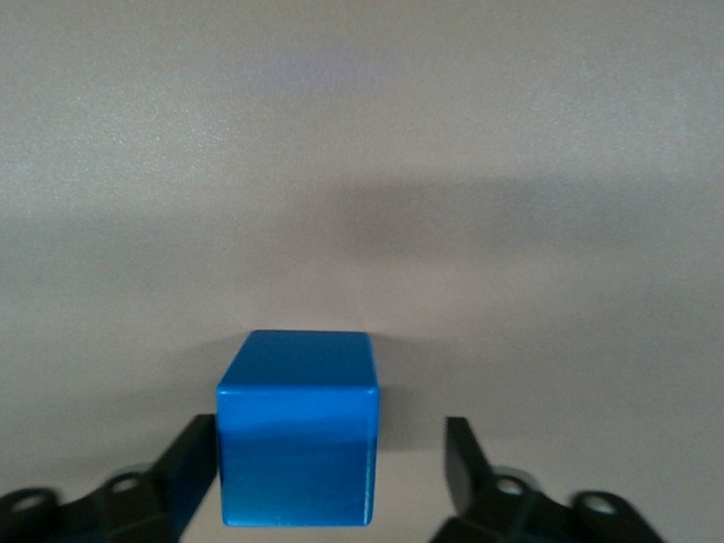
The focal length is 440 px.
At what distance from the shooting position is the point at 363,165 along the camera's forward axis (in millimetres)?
164

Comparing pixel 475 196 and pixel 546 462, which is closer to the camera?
pixel 475 196

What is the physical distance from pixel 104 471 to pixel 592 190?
232 mm

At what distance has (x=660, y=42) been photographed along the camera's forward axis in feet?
0.527

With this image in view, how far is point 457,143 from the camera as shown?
0.538ft

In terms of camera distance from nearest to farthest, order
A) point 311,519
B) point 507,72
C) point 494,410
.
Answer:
1. point 311,519
2. point 507,72
3. point 494,410

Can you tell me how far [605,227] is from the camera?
0.174 m

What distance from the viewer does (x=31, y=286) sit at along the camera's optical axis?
166 mm

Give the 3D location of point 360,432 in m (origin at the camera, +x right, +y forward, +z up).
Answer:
(-0.001, 0.133, -0.049)

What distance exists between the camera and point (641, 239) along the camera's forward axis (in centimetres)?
17.6

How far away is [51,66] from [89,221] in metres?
0.054

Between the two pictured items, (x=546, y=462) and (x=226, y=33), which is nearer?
(x=226, y=33)

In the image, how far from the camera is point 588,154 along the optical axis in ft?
0.551

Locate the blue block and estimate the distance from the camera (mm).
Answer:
(296,442), 133 mm

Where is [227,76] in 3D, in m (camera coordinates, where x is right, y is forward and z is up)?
(-0.049, 0.155, 0.070)

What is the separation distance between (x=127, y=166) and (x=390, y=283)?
0.107m

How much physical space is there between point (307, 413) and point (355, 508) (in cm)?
3.7

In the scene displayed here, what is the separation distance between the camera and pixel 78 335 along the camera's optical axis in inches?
6.74
